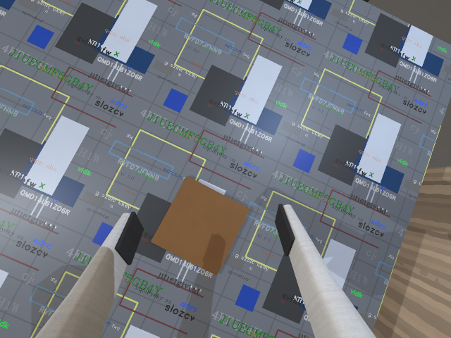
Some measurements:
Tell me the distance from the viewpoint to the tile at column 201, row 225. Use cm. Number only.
17.5
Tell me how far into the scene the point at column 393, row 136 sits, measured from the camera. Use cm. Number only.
20.0
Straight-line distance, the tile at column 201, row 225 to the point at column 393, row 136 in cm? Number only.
23.3
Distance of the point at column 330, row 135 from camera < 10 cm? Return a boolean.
False
